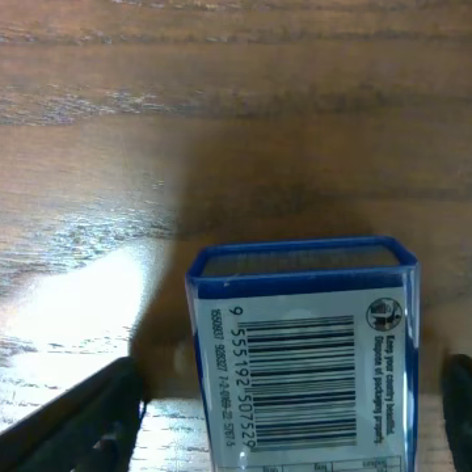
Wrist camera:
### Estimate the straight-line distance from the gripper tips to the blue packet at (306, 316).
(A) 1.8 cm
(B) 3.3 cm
(B)

